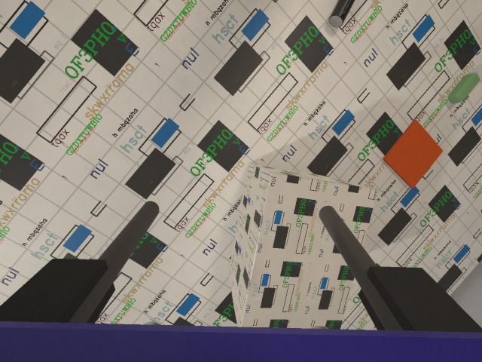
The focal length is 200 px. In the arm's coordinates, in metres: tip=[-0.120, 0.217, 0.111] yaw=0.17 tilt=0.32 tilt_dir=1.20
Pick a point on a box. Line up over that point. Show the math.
Box: at (294, 249)
Where the gripper would land: (220, 174)
Error right in the picture ≈ 0.063 m
Error up in the picture ≈ -0.059 m
Picture right, in the arm's axes = (cos(yaw), sin(yaw)) = (cos(0.17), sin(0.17)) = (0.986, 0.169)
Picture up, in the arm's axes = (-sin(yaw), cos(yaw)) = (-0.169, 0.986)
Move = error right × picture right + error up × picture up = 0.063 × (0.986, 0.169) + (-0.059) × (-0.169, 0.986) = (0.072, -0.048) m
Target = tip + move = (-0.120, 0.217) + (0.072, -0.048) = (-0.048, 0.169) m
Length of the move = √(0.072² + (-0.048)²) = 0.087 m
Lined up before the move (within 0.02 m)? 0.087 ≥ 0.02, so no
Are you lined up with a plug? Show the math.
Plug: at (465, 86)
Where the gripper would land: (220, 174)
Error right in the picture ≈ 0.349 m
Error up in the picture ≈ 0.131 m
Picture right, in the arm's axes = (cos(yaw), sin(yaw)) = (cos(0.17), sin(0.17)) = (0.986, 0.169)
Picture up, in the arm's axes = (-sin(yaw), cos(yaw)) = (-0.169, 0.986)
Move = error right × picture right + error up × picture up = 0.349 × (0.986, 0.169) + 0.131 × (-0.169, 0.986) = (0.322, 0.188) m
Target = tip + move = (-0.120, 0.217) + (0.322, 0.188) = (0.202, 0.405) m
Length of the move = √(0.322² + 0.188²) = 0.373 m
Lined up (within 0.02 m)? 0.373 ≥ 0.02, so no
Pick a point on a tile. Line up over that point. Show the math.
Tile: at (413, 154)
Where the gripper would land: (220, 174)
Error right in the picture ≈ 0.291 m
Error up in the picture ≈ 0.032 m
Picture right, in the arm's axes = (cos(yaw), sin(yaw)) = (cos(0.17), sin(0.17)) = (0.986, 0.169)
Picture up, in the arm's axes = (-sin(yaw), cos(yaw)) = (-0.169, 0.986)
Move = error right × picture right + error up × picture up = 0.291 × (0.986, 0.169) + 0.032 × (-0.169, 0.986) = (0.282, 0.081) m
Target = tip + move = (-0.120, 0.217) + (0.282, 0.081) = (0.162, 0.298) m
Length of the move = √(0.282² + 0.081²) = 0.293 m
Lined up before the move (within 0.02 m)? 0.293 ≥ 0.02, so no
